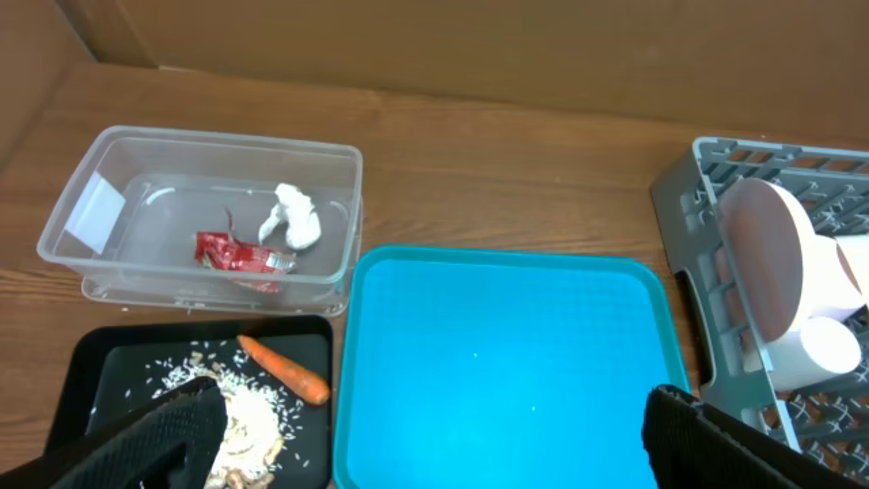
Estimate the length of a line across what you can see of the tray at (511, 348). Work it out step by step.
True size ≈ 41.3 cm
Opposite edges: (342, 367), (683, 367)
Apparent size = 683 - 342 = 341 px
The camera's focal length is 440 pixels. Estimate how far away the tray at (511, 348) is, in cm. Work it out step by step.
Depth = focal length * true size / apparent size = 440 * 41.3 / 341 = 53.3 cm
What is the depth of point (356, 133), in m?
0.69
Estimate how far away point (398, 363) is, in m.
0.52
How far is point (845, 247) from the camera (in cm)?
53.6
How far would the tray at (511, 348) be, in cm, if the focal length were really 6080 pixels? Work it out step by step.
Depth = focal length * true size / apparent size = 6080 * 41.3 / 341 = 736.4 cm
